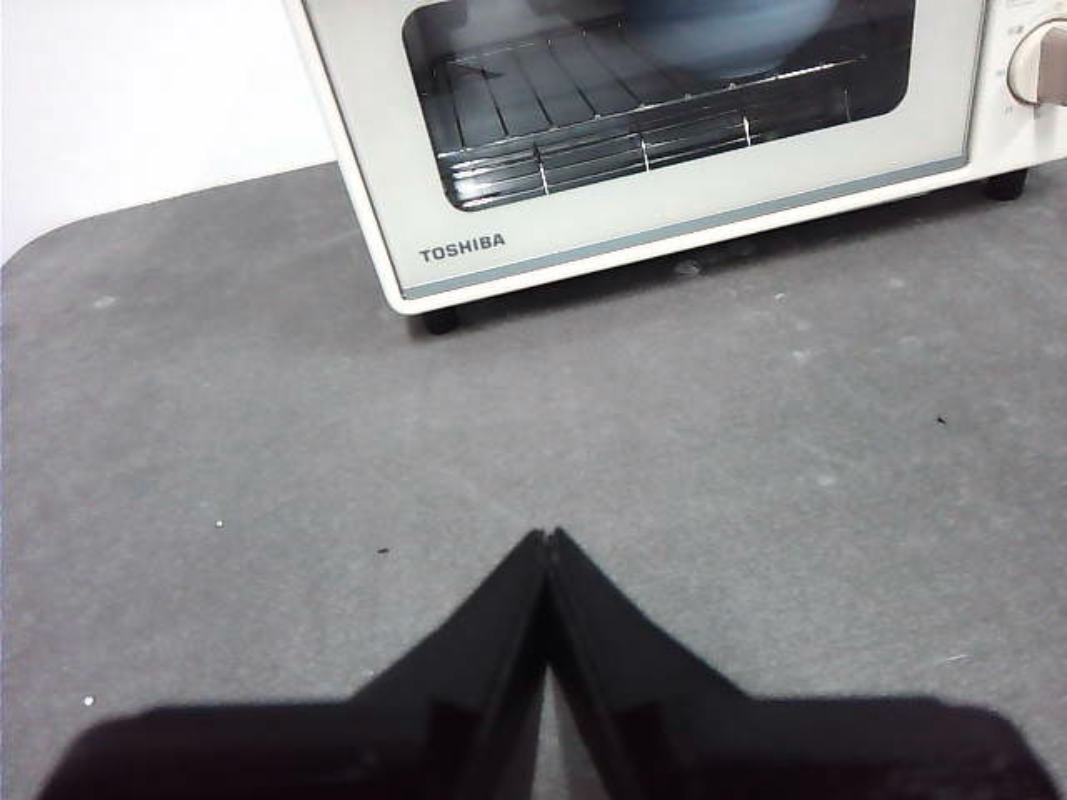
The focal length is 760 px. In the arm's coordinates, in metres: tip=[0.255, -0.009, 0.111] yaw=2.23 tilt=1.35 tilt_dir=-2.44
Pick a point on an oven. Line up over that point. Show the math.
Oven: at (669, 149)
Going straight down, the gripper lands: below the picture
Error right in the picture ≈ 0.057 m
Error up in the picture ≈ 0.263 m
Picture right, in the arm's axes = (cos(yaw), sin(yaw)) = (cos(2.23), sin(2.23)) = (-0.612, 0.790)
Picture up, in the arm's axes = (-sin(yaw), cos(yaw)) = (-0.790, -0.612)
Move = error right · picture right + error up · picture up = 0.057 · (-0.612, 0.790) + 0.263 · (-0.790, -0.612) = (-0.243, -0.116) m
Target = tip + move = (0.255, -0.009) + (-0.243, -0.116) = (0.012, -0.125) m
Length of the move = √((-0.243)² + (-0.116)²) = 0.269 m
Lined up before the move (within 0.02 m)? 0.269 ≥ 0.02, so no
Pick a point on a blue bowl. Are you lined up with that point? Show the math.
Blue bowl: at (727, 29)
Going straight down, the gripper lands: below the picture
Error right in the picture ≈ 0.086 m
Error up in the picture ≈ 0.267 m
Picture right, in the arm's axes = (cos(yaw), sin(yaw)) = (cos(2.23), sin(2.23)) = (-0.612, 0.790)
Picture up, in the arm's axes = (-sin(yaw), cos(yaw)) = (-0.790, -0.612)
Move = error right · picture right + error up · picture up = 0.086 · (-0.612, 0.790) + 0.267 · (-0.790, -0.612) = (-0.264, -0.095) m
Target = tip + move = (0.255, -0.009) + (-0.264, -0.095) = (-0.009, -0.104) m
Length of the move = √((-0.264)² + (-0.095)²) = 0.281 m
Lined up (within 0.02 m)? 0.281 ≥ 0.02, so no
